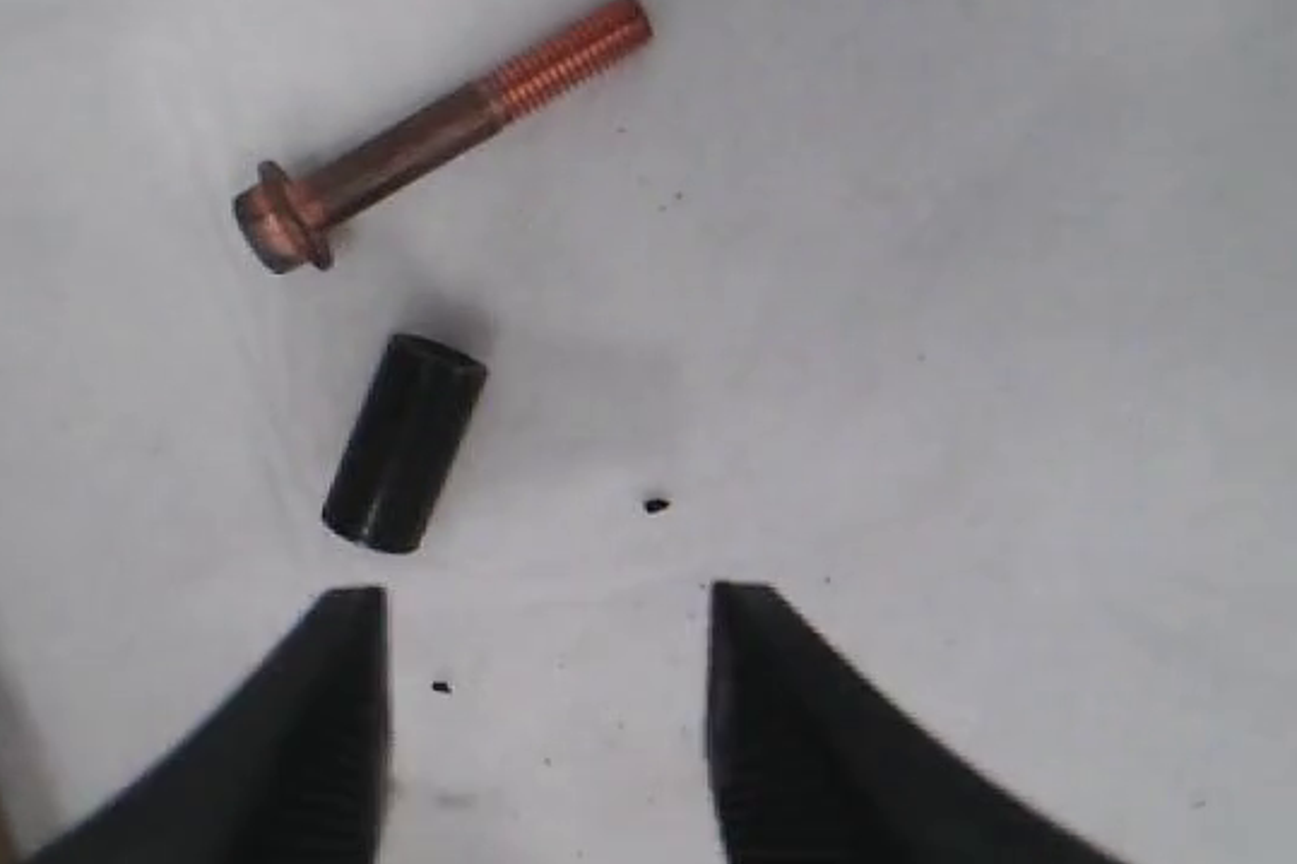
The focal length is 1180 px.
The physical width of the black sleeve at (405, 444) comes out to 18 millimeters.
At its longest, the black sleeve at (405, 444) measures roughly 37 millimeters.
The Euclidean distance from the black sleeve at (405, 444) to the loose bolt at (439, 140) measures 52 millimeters.
